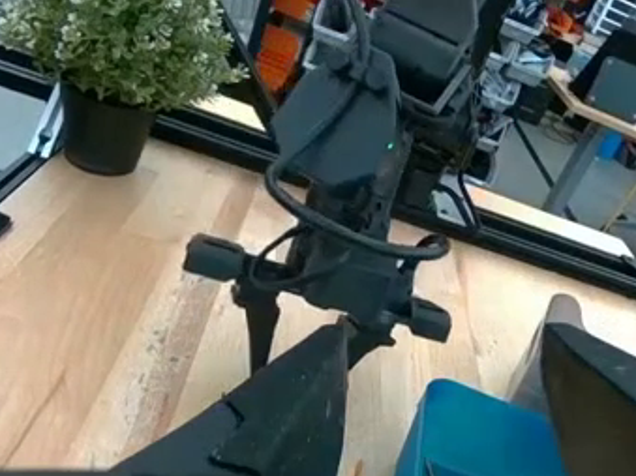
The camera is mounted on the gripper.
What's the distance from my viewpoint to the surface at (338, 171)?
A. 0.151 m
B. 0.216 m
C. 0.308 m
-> C
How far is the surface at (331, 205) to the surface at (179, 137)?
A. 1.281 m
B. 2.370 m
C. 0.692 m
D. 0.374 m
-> D
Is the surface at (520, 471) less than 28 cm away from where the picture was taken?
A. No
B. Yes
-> A
